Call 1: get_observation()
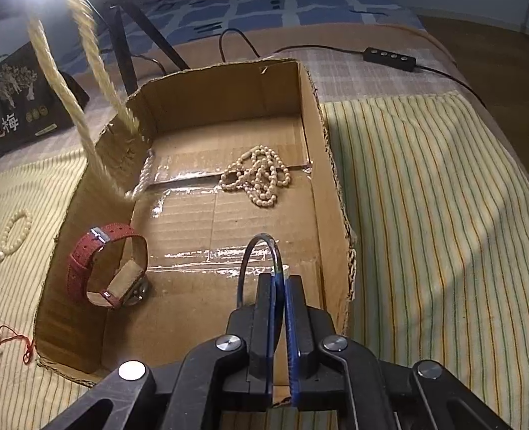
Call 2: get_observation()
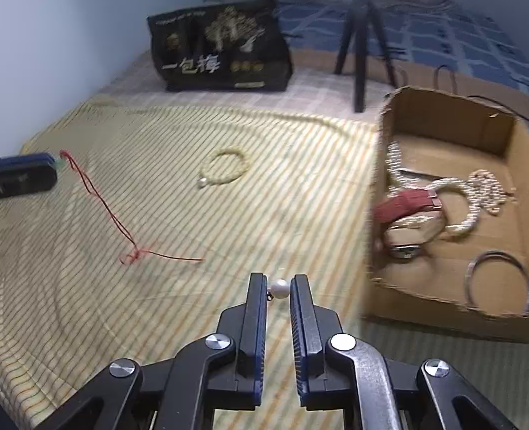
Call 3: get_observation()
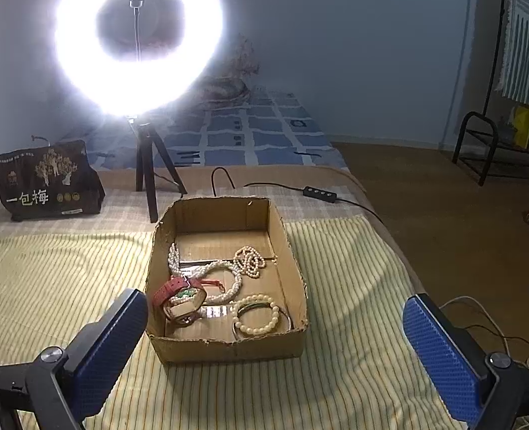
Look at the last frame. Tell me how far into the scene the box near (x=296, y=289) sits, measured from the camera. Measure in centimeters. 36.1 cm
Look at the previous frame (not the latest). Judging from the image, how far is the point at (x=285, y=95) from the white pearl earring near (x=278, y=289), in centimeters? 38.9 cm
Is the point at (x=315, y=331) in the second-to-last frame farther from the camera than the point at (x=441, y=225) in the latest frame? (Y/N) N
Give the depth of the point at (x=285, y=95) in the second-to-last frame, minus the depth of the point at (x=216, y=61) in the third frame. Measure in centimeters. -66.0 cm
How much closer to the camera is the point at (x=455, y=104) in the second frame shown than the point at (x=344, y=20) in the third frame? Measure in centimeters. 119.0 cm
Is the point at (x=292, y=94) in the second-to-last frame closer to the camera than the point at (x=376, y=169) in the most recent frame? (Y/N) Y
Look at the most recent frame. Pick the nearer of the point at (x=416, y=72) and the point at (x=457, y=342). the point at (x=457, y=342)
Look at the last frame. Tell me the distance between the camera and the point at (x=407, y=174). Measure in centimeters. 157.6 cm
